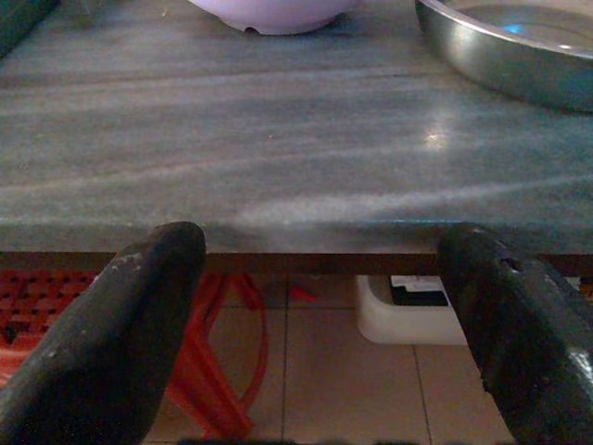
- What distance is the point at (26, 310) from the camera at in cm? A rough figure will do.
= 36
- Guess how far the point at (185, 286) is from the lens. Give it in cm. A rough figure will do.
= 9
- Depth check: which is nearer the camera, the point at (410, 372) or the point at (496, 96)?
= point at (496, 96)
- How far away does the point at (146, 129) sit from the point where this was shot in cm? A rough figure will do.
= 13
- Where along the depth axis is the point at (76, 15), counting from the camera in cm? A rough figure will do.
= 19
